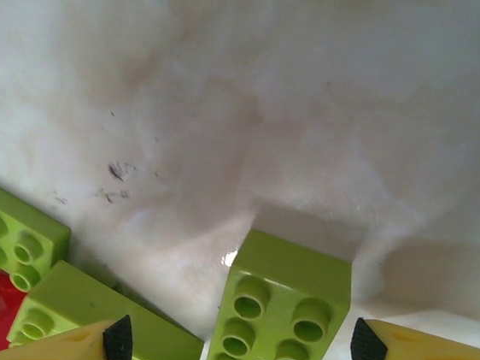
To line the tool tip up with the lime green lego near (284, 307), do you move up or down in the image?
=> up
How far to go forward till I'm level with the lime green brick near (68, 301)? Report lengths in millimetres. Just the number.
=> 20
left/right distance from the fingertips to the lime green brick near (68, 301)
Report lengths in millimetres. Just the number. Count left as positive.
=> 58
